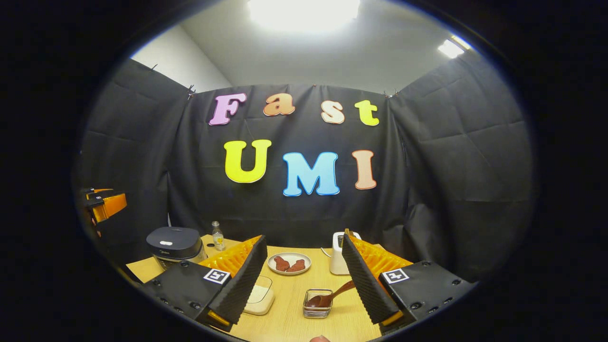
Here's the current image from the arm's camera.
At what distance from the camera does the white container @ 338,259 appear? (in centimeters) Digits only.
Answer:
49.2
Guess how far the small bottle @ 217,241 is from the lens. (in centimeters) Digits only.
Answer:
63.9
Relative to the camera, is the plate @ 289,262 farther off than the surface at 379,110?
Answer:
no
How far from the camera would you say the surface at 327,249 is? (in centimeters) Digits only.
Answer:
76.2
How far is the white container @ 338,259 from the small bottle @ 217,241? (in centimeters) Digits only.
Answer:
60.9
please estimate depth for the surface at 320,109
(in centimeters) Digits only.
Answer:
111.2
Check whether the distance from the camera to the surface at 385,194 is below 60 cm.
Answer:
no
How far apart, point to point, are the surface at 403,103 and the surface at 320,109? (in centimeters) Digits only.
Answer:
75.6
